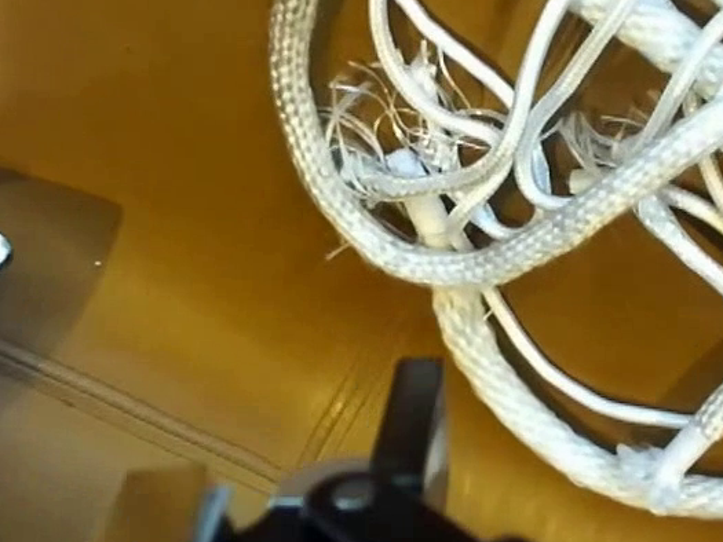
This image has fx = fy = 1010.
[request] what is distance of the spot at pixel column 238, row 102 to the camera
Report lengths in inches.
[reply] 15.2 in
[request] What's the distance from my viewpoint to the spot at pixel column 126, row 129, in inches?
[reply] 15.9 in
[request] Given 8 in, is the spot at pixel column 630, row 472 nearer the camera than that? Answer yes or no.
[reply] no
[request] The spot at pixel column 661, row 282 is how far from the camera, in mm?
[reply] 366 mm
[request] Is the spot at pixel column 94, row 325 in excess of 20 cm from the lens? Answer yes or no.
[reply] yes
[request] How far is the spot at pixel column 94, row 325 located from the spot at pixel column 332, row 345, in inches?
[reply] 3.8 in
